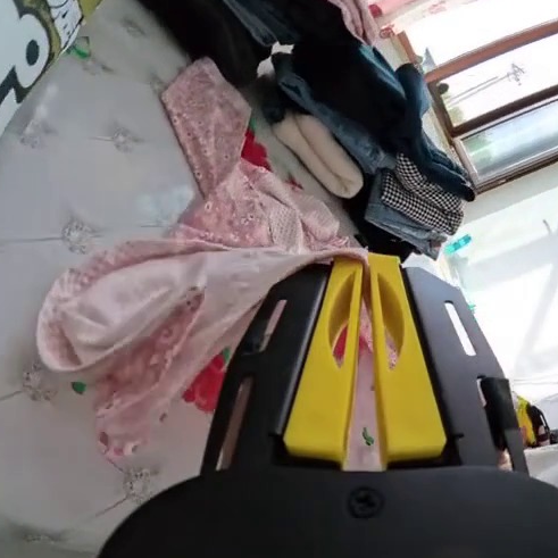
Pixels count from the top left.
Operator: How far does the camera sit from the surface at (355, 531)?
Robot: ~4.4 cm
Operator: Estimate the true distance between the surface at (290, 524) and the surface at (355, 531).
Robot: ~1.1 cm
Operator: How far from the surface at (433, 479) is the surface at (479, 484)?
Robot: ~0.9 cm
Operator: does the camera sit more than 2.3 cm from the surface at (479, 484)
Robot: yes
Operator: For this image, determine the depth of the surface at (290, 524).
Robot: ~4.7 cm
